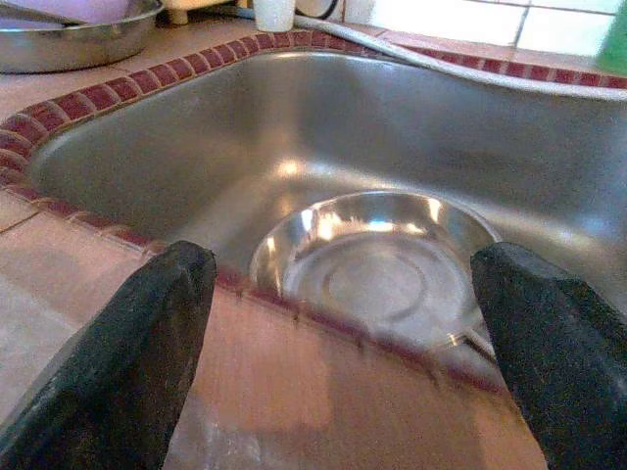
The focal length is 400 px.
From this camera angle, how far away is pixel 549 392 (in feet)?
0.238

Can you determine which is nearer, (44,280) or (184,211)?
(44,280)

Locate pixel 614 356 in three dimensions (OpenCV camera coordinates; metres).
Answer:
(0.047, 0.020, 0.060)

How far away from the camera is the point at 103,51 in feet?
0.930

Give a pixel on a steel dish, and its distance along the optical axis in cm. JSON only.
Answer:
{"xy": [377, 265], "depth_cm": 28.3}

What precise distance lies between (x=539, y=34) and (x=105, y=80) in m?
0.403

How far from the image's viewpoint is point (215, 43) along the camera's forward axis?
1.211ft

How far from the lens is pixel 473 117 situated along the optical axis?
0.364m

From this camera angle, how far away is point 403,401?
0.320 feet

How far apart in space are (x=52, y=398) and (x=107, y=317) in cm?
1.5

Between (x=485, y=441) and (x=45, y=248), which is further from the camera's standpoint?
(x=45, y=248)

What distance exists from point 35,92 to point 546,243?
43.5 cm

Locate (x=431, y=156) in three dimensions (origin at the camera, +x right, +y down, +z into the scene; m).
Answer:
(0.120, -0.075, 0.400)

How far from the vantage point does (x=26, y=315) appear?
0.110m

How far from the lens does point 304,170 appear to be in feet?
1.433

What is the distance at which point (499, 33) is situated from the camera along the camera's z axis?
1.333 feet

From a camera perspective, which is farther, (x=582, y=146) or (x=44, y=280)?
(x=582, y=146)
